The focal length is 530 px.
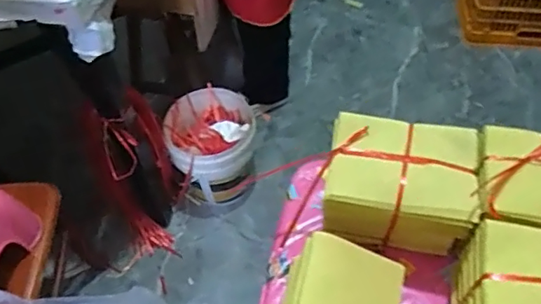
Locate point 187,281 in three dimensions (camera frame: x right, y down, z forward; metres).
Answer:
(-0.227, 0.353, 1.435)

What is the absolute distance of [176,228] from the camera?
150.6 cm

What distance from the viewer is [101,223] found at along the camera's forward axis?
157.7cm

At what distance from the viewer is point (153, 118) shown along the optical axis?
1.364 m

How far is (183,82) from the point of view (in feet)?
5.790

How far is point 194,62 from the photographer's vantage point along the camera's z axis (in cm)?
178.5

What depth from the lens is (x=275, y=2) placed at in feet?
4.780

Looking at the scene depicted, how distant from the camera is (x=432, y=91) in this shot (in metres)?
1.756

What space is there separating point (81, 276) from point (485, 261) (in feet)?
3.967

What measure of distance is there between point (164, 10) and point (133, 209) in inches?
22.81

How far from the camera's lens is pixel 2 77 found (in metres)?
1.535

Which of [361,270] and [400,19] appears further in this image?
[400,19]

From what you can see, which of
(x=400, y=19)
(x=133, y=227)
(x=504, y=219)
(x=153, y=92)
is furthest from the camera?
(x=400, y=19)

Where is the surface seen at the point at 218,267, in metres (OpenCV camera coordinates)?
(-0.142, 0.321, 1.455)

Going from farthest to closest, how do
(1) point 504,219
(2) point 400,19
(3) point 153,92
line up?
(2) point 400,19
(3) point 153,92
(1) point 504,219

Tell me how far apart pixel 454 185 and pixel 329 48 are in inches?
52.52

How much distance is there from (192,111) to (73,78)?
41.5cm

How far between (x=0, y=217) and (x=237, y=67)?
3.203ft

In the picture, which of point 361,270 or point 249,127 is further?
point 249,127

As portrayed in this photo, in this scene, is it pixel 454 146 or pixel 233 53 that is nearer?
pixel 454 146

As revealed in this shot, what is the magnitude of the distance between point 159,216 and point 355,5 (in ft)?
3.482

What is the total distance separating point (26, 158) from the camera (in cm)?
165.9

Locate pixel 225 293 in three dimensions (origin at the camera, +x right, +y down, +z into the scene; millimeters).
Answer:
(-122, 381, 1421)
